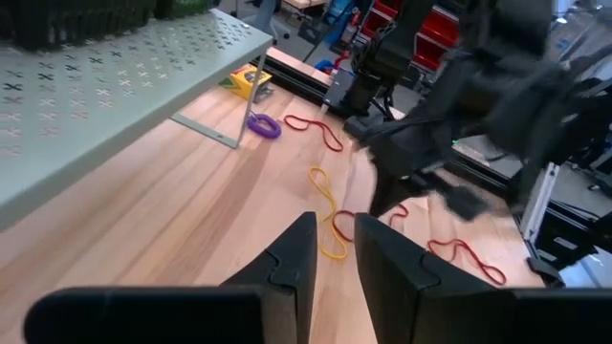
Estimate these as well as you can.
Depth of the slotted black basket seen at [54, 23] from the viewer in metres?
Answer: 0.154
I want to point straight at the slotted black basket seen at [54, 23]. In my camera view, up or down?
Answer: up
